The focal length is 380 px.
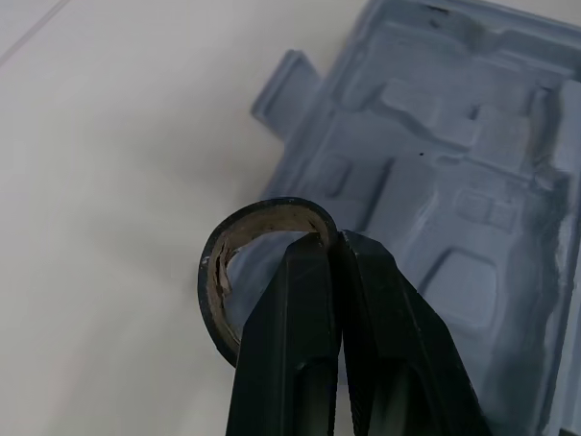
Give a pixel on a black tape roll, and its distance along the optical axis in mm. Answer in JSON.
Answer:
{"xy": [208, 273], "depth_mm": 97}

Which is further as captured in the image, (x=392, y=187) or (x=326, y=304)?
(x=392, y=187)

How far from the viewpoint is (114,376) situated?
0.142 metres

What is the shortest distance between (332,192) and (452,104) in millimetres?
80

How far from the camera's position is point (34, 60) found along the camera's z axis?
0.711ft

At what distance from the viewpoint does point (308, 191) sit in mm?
161

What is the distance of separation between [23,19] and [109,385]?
0.230 meters

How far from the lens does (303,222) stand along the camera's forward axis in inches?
3.71

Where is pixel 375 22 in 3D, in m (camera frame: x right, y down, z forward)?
(0.044, -0.102, 0.193)

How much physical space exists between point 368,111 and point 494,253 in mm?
84

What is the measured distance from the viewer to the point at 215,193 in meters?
0.171

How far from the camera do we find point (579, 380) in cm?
11.8

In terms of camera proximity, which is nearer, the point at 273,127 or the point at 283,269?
the point at 283,269

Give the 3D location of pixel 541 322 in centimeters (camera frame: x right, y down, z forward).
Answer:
(9.0, 3.7, 13.2)

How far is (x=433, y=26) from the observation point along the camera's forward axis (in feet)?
0.649

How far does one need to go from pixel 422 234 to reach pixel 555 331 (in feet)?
0.184

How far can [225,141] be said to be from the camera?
18.3 cm

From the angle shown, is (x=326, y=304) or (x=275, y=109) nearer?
(x=326, y=304)
